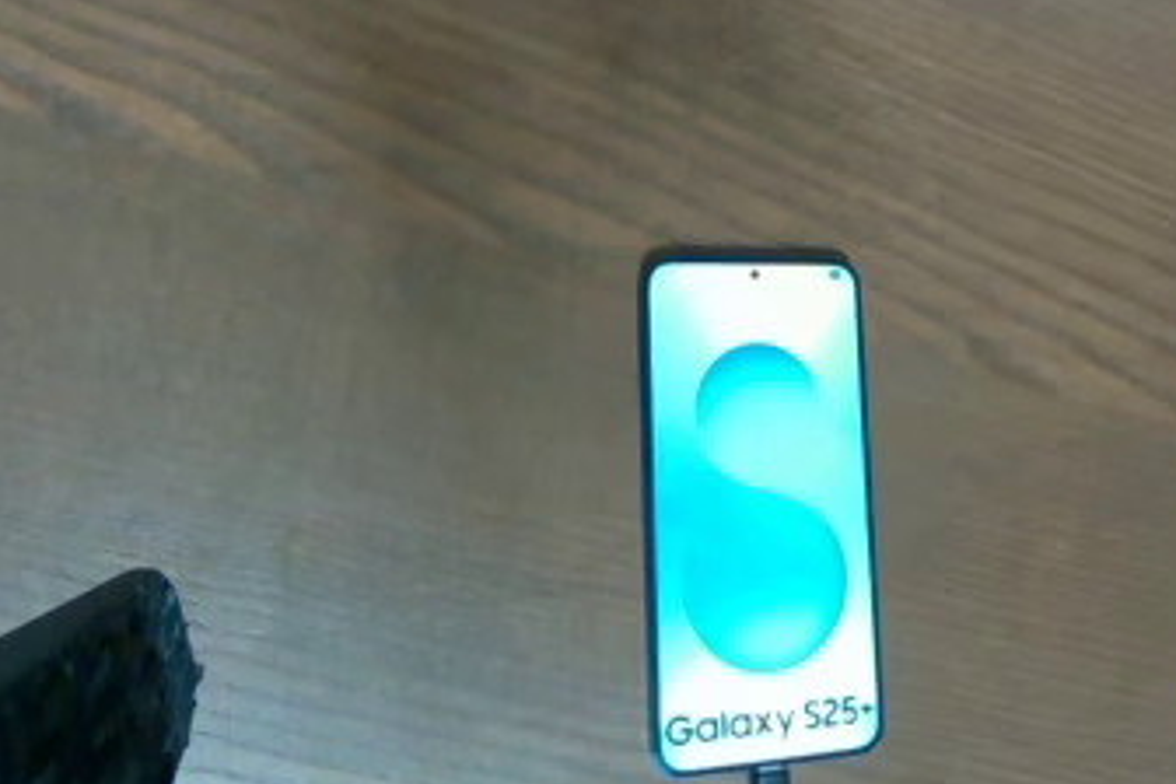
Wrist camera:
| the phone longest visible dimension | 15.9 cm |
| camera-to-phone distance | 36.7 cm |
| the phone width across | 7.4 cm |
